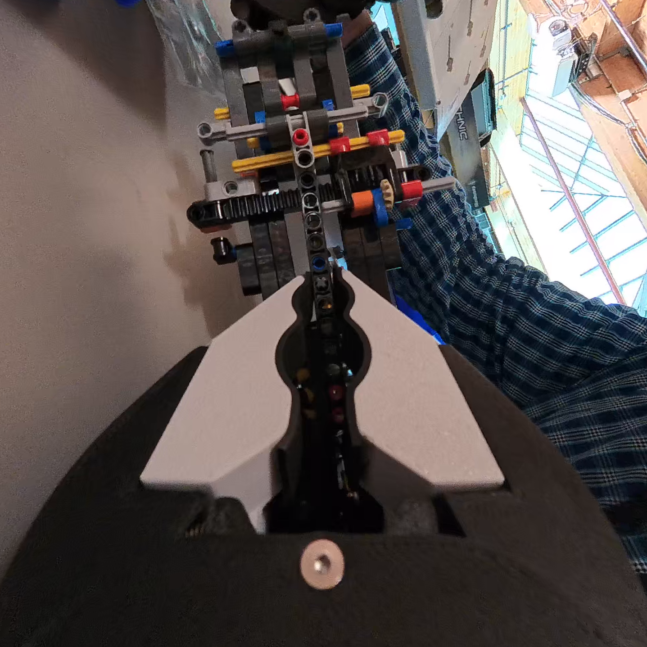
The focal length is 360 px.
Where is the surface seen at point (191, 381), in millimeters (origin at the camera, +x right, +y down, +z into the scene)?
(-30, 13, 84)

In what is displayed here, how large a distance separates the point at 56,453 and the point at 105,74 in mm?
164

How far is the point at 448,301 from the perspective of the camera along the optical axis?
0.42m

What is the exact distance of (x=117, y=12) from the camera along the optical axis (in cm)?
18.5

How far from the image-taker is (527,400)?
15.43 inches

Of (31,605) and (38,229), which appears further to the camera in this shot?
(38,229)

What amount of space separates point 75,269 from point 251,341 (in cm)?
7.4

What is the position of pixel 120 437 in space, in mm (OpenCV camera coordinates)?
(-40, 22, 72)

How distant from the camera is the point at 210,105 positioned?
9.89 inches

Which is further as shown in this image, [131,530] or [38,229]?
[38,229]

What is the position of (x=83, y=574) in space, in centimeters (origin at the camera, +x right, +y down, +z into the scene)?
(-3.4, 3.5, 5.3)

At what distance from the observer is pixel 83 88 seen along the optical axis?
0.492 feet

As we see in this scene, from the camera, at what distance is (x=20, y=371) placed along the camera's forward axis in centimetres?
10.0

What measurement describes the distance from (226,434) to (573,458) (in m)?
0.35

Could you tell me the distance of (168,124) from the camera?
197 millimetres

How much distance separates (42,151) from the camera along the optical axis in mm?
124

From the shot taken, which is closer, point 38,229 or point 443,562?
point 443,562

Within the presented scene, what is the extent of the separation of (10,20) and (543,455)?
0.694ft

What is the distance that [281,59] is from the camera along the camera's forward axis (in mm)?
161

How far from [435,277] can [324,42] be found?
29.9cm

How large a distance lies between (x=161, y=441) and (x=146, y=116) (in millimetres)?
179
